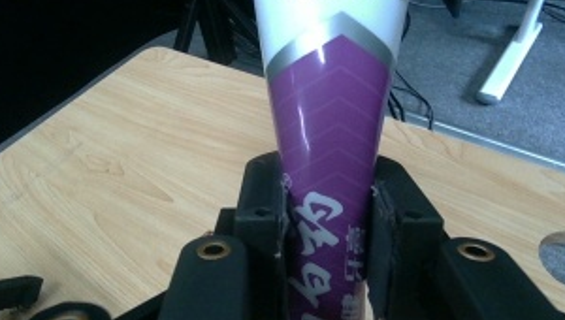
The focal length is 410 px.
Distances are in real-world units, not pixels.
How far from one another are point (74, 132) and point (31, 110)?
0.876m

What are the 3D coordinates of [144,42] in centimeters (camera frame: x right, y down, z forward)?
(-48.2, -41.0, 143.0)

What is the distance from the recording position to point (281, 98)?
0.082 meters

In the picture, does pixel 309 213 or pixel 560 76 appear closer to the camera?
pixel 309 213

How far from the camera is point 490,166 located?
37.1 cm

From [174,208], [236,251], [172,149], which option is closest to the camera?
[236,251]

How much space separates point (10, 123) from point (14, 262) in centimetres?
97.6

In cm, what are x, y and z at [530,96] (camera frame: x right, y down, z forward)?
(78.8, -20.1, 130.5)

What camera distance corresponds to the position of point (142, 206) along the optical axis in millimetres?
386

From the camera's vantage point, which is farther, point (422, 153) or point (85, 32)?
point (85, 32)

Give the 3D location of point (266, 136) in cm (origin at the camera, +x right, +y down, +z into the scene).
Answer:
(-1.7, -2.5, 43.2)

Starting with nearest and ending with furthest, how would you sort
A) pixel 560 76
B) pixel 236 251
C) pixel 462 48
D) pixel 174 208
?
pixel 236 251, pixel 174 208, pixel 560 76, pixel 462 48

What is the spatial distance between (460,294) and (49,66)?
4.467 feet

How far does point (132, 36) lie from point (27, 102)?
15.76 inches

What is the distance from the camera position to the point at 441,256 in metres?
0.071

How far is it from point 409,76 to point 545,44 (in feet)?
1.682

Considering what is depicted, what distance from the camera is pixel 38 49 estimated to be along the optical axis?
1145 millimetres

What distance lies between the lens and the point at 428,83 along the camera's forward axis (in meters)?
1.419

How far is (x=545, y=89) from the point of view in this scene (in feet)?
4.325

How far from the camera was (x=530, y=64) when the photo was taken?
1.416 metres

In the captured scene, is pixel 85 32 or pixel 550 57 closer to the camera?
pixel 85 32

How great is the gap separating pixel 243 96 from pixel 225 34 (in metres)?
1.121

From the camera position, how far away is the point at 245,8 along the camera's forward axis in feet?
4.864
